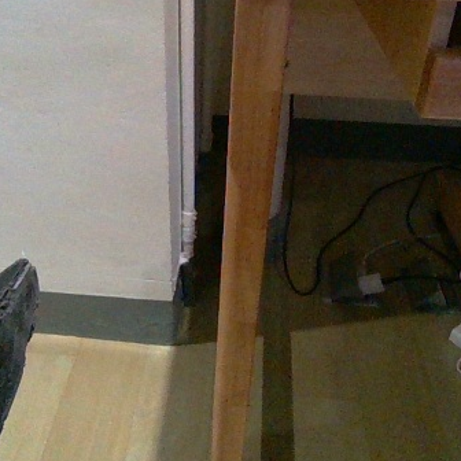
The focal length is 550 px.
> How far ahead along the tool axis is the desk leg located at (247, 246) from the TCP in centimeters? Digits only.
30.8
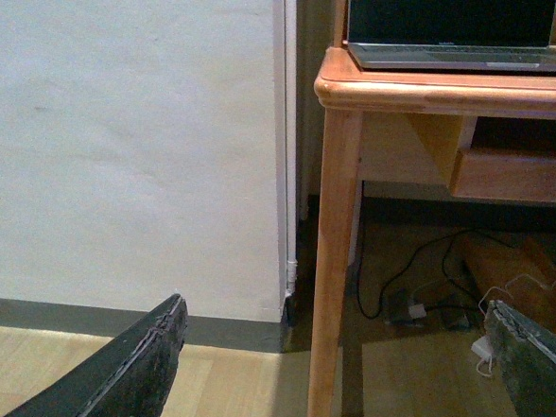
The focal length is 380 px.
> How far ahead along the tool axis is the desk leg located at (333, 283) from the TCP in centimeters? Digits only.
30.7
